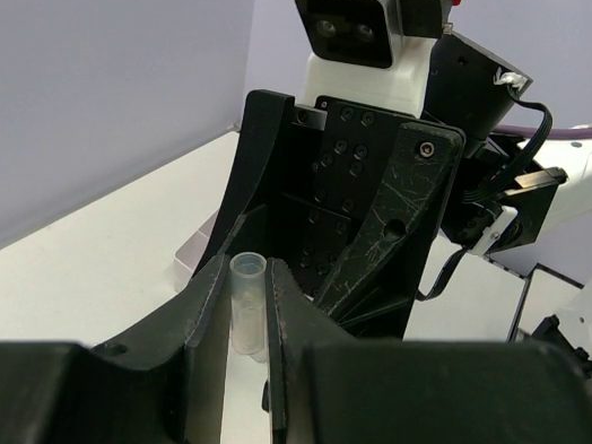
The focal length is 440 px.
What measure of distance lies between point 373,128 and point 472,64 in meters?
0.082

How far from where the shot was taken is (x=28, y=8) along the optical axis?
537 millimetres

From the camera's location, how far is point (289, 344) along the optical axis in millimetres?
78

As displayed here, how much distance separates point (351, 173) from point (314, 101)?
0.040 meters

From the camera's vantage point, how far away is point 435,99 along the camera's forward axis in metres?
0.245

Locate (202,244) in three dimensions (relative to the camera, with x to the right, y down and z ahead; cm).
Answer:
(-13.8, 3.3, 64.8)

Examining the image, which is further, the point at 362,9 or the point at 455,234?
the point at 455,234

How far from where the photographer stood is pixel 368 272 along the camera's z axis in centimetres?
17.0

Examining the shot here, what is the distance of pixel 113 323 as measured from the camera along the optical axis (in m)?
0.596

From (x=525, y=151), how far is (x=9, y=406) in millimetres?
302

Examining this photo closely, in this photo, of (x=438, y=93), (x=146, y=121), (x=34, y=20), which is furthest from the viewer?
(x=146, y=121)

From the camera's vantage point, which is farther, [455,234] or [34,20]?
[34,20]

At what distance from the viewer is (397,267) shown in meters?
0.193

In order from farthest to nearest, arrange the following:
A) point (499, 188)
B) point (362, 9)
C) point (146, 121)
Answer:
1. point (146, 121)
2. point (499, 188)
3. point (362, 9)

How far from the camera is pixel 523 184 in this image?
288 millimetres

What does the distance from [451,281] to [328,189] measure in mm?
650

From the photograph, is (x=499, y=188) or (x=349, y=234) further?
(x=499, y=188)

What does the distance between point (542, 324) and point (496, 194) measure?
1.291ft

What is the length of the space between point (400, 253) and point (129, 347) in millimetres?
138

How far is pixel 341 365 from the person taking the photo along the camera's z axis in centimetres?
3.4

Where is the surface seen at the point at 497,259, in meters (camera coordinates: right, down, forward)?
(0.402, 0.074, 0.908)

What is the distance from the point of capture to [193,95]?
91.4 centimetres

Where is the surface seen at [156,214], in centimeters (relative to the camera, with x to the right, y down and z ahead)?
(-25.1, -1.4, 78.1)
